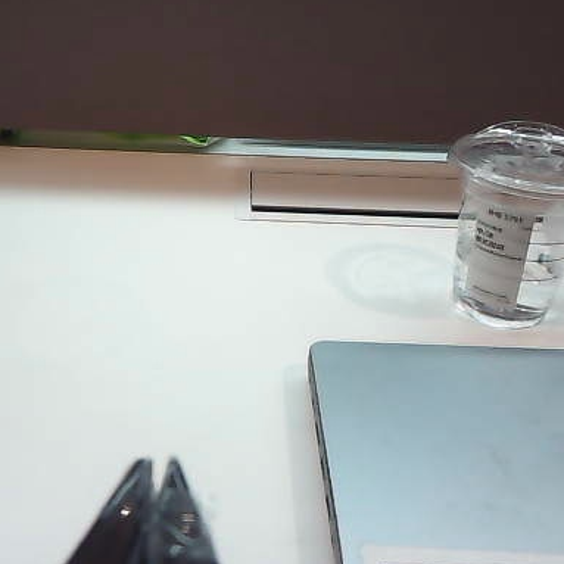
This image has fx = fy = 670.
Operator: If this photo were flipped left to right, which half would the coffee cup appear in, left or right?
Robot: left
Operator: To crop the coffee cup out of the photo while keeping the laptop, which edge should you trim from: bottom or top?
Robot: top
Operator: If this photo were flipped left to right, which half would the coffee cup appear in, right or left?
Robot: left
